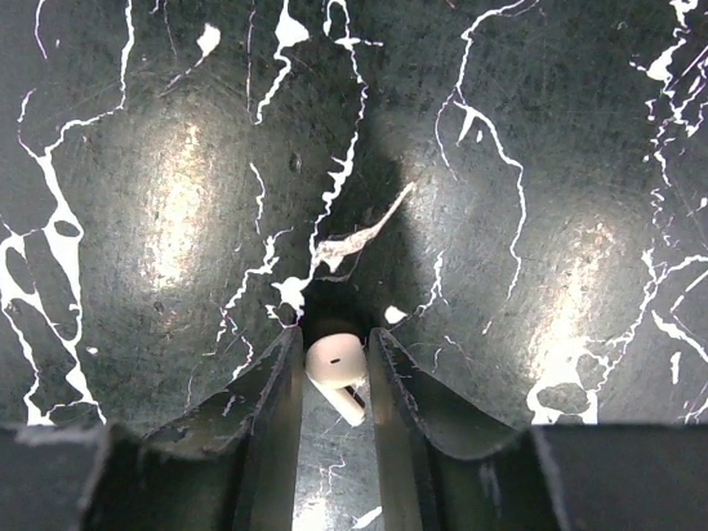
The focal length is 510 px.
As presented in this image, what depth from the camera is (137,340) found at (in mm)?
150

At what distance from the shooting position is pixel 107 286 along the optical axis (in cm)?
14.5

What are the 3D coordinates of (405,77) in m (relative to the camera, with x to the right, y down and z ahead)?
(0.013, -0.049, 0.133)

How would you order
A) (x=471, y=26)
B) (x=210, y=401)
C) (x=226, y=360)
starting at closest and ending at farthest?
(x=210, y=401) < (x=471, y=26) < (x=226, y=360)

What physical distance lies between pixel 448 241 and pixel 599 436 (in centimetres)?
11.4

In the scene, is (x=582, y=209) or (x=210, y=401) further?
(x=582, y=209)

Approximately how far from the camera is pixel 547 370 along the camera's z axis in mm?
158

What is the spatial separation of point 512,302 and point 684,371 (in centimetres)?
6.2

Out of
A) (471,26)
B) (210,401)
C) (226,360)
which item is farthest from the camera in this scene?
(226,360)

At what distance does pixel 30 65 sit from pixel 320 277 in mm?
95

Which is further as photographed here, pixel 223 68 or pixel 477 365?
pixel 477 365

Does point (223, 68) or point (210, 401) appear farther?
point (223, 68)

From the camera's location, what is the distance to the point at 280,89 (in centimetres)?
13.3

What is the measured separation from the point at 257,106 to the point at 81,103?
47mm

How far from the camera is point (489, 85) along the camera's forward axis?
0.135 m

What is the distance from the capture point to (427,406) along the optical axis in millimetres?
86

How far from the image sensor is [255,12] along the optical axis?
128mm

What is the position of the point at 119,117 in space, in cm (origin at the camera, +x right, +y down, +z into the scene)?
(-6.3, -3.9, 13.3)

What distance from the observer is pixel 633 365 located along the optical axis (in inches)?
6.26

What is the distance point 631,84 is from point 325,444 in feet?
0.451

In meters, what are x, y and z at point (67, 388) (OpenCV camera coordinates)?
(-0.089, 0.038, 0.153)

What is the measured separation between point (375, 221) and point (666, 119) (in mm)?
83

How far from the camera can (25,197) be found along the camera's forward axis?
0.450 feet
